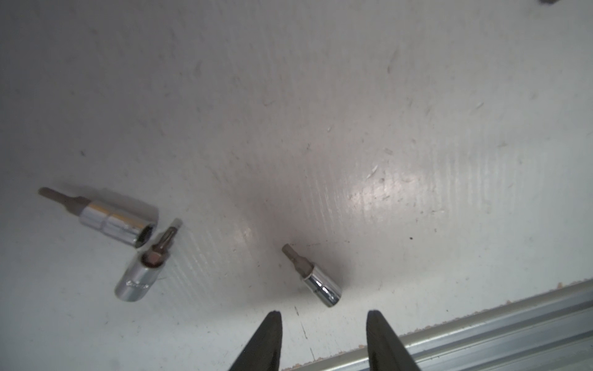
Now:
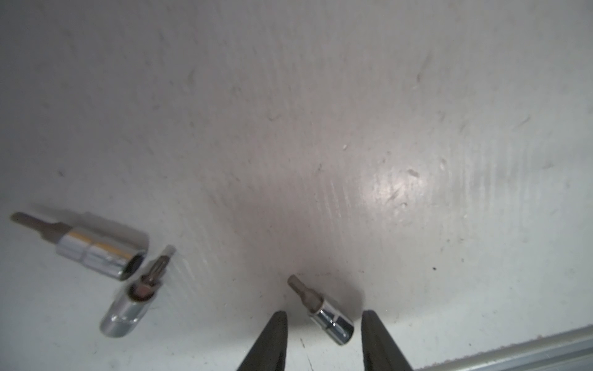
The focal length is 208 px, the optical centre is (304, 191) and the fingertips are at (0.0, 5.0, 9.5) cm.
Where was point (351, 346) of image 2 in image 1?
[340, 311]
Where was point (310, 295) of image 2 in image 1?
[302, 261]
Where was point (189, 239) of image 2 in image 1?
[195, 213]
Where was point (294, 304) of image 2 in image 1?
[288, 272]
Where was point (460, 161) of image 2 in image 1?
[427, 141]
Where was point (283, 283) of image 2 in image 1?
[278, 252]
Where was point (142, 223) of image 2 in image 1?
[153, 198]
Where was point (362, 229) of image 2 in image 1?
[346, 202]
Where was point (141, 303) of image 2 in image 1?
[152, 269]
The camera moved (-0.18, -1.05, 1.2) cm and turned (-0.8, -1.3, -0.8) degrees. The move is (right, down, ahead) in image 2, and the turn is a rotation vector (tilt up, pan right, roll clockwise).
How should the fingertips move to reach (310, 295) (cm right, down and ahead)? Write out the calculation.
Match in image 1: (302, 261)
Lens distortion: small
With the camera's turn undone = (302, 261) rotated by (0.8, 1.3, 0.8) degrees = (306, 258)
Disparity in y = 258 − 295 = -37 px
Pixels from centre = 258 − 191 = 67 px
Depth = (focal length × move down − pixels from centre × move ahead) / disparity = (208 × (-1.05) − 67 × 1.2) / (-37) = (-218.4 − 80.4) / (-37) = -298.8 / (-37) = 8.1 cm
Right of the camera ≈ 0.2 cm
Down from the camera ≈ 3.8 cm
Offset = (right, down, depth) − fingertips = (0.2, 3.8, 8.1) − (0.0, 5.0, 9.5) = (0.2, -1.2, -1.4) cm
Is that point where the fingertips would close? no
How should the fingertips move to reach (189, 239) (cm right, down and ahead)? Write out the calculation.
Match in image 1: (195, 213)
Lens distortion: small
With the camera's turn undone = (195, 213) rotated by (0.8, 1.3, 0.8) degrees = (201, 208)
Disparity in y = 208 − 239 = -31 px
Pixels from centre = 208 − 191 = 17 px
Depth = (focal length × move down − pixels from centre × move ahead) / disparity = (208 × (-1.05) − 17 × 1.2) / (-31) = (-218.4 − 20.4) / (-31) = -238.8 / (-31) = 7.7 cm
Right of the camera = (x − centre x) × depth / focal length = (189 − 304) × 7.7 / 208 = -4.3 cm
Down from the camera = (y − centre y) × depth / focal length = (239 − 191) × 7.7 / 208 = 1.8 cm
Offset = (right, down, depth) − fingertips = (-4.3, 1.8, 7.7) − (0.0, 5.0, 9.5) = (-4.3, -3.2, -1.8) cm
Is that point where the fingertips would close? no
